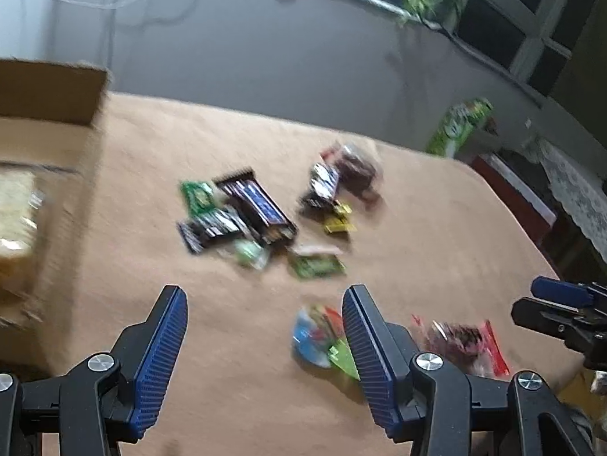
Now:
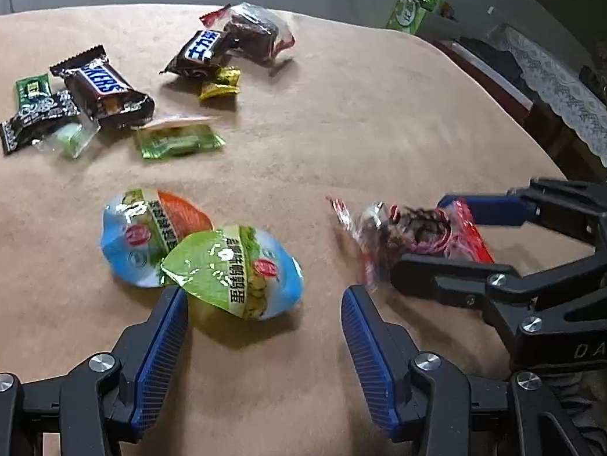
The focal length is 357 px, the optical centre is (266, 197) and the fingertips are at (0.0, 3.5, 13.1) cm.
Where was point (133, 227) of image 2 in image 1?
[317, 330]
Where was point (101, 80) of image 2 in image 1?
[264, 207]
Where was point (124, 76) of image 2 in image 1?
[278, 206]
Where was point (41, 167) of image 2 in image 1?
[227, 270]
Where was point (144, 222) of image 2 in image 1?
[322, 327]
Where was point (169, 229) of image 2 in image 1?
[333, 332]
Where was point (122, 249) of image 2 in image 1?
[309, 342]
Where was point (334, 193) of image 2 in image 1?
[414, 311]
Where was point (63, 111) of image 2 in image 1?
[236, 226]
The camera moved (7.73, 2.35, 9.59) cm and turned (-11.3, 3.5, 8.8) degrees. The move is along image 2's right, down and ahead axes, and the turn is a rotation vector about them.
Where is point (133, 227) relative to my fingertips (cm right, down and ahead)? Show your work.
Match in image 1: (317, 330)
Lens distortion: too large to triangulate
Depth ≈ 12.7 cm
Right of the camera ≈ -5.0 cm
Down from the camera ≈ 1.1 cm
Offset = (right, down, depth) - fingertips = (-5.0, 1.1, 12.7) - (0.0, 3.5, 13.1) = (-5.0, -2.4, -0.4) cm
Would closing now pinch that exact spot? no
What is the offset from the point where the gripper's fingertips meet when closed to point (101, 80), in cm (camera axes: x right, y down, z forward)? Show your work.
Match in image 1: (264, 207)
Lens distortion: too large to triangulate
Depth ≈ 19.0 cm
Right of the camera ≈ -9.9 cm
Down from the camera ≈ -7.0 cm
Offset = (right, down, depth) - fingertips = (-9.9, -7.0, 19.0) - (0.0, 3.5, 13.1) = (-9.9, -10.5, 5.9) cm
Would closing now pinch that exact spot? no
